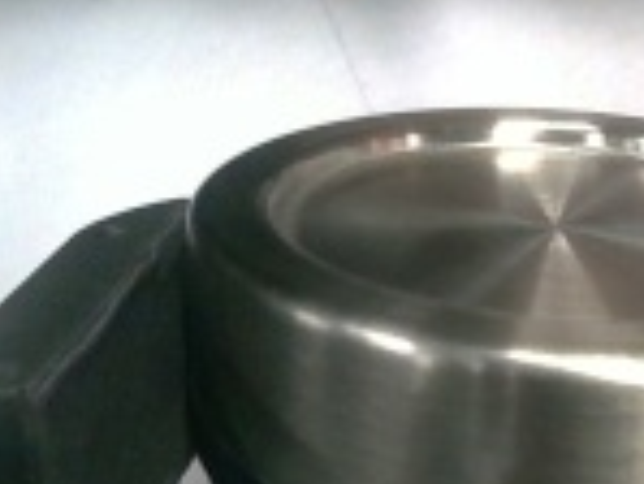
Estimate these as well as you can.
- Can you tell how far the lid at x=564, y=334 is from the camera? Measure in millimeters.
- Estimated at 65 millimeters.
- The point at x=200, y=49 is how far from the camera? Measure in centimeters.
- Maybe 17.5 centimeters.
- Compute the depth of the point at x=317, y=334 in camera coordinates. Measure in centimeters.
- 7.1 centimeters.
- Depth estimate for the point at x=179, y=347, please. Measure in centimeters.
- Around 8.8 centimeters.
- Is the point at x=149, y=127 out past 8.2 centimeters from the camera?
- Yes
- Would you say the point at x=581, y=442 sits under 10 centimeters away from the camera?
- Yes
